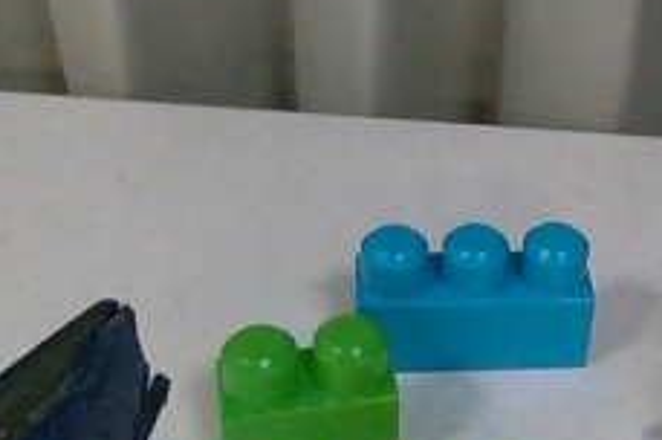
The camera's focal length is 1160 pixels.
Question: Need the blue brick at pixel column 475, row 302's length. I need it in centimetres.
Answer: 9.6 cm

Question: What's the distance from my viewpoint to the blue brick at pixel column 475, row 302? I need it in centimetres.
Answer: 46.8 cm

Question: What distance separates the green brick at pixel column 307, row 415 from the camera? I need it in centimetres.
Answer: 41.4 cm

